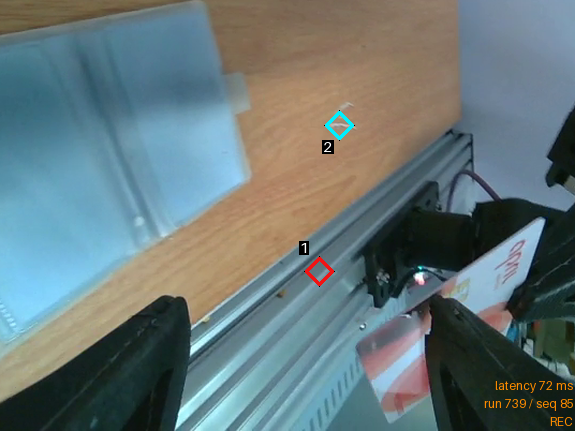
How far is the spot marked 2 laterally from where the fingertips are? Right: 2.4 cm
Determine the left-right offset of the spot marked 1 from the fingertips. Right: 0.8 cm
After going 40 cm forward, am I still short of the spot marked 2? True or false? False
